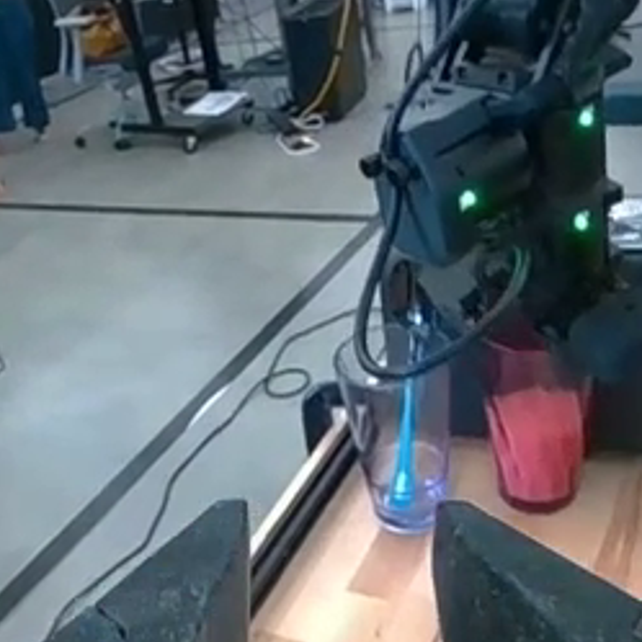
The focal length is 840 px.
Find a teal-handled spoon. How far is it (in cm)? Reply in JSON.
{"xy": [400, 444], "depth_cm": 62.5}
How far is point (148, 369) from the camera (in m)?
2.630
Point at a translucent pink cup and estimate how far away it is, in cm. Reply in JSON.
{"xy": [532, 442], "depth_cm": 60.9}
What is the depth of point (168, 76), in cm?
492.9
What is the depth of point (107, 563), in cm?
193.5
